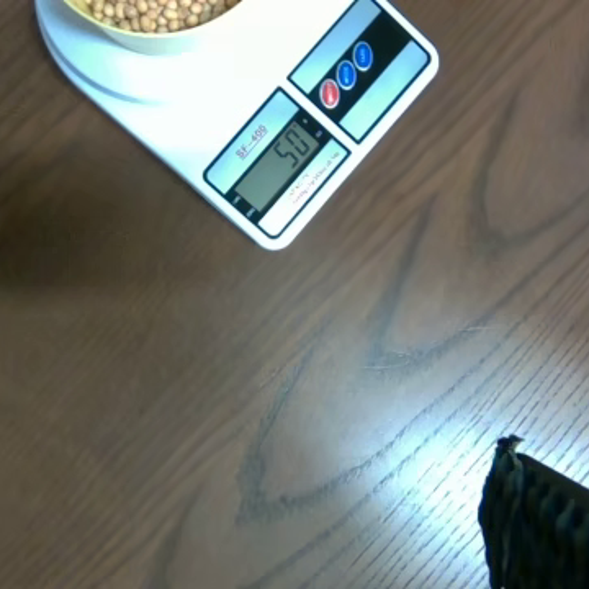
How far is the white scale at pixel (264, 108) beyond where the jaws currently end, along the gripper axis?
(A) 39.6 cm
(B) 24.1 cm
B
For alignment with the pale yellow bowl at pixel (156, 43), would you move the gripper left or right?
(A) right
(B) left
B
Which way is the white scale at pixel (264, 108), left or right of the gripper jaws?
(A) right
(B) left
A
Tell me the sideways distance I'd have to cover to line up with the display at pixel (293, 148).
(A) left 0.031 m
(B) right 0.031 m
B
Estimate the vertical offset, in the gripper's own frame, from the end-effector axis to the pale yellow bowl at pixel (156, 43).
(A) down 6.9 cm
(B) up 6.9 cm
B
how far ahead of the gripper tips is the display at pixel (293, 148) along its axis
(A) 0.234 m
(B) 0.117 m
A
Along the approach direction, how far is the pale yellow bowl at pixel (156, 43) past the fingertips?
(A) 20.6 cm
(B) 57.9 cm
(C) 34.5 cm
A
